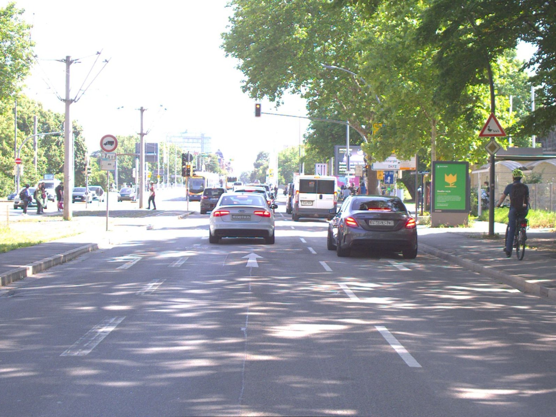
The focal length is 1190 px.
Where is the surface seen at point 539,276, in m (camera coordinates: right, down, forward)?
(4.49, 1.17, 20.54)

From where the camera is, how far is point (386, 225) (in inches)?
1040

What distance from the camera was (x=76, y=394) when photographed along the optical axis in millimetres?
8816

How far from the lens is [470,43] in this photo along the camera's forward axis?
37645mm

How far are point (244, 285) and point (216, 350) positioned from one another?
25.6ft

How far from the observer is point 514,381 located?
33.1 ft

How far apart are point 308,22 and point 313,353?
54.9 metres

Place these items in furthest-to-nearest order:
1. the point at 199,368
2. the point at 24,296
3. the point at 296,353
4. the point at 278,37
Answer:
the point at 278,37
the point at 24,296
the point at 296,353
the point at 199,368

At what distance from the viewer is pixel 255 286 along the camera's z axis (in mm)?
18615

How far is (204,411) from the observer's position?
8.23 metres

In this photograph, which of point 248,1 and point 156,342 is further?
point 248,1

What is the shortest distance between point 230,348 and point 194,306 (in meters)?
4.16

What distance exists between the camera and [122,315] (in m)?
14.4

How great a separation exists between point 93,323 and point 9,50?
64.8m

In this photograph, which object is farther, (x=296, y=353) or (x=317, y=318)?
(x=317, y=318)

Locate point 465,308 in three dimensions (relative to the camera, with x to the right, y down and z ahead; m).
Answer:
(2.51, 1.33, 16.05)

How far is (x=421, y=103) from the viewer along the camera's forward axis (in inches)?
1877

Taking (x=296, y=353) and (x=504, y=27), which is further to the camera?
(x=504, y=27)

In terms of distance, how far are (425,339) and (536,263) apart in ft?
38.4

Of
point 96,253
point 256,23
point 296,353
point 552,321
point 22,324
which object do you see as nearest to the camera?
point 296,353

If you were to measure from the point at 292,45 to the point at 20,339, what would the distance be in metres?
54.5

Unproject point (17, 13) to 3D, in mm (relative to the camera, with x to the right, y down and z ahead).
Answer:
(-16720, -12455, 76227)

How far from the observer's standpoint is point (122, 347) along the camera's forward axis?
1129 centimetres
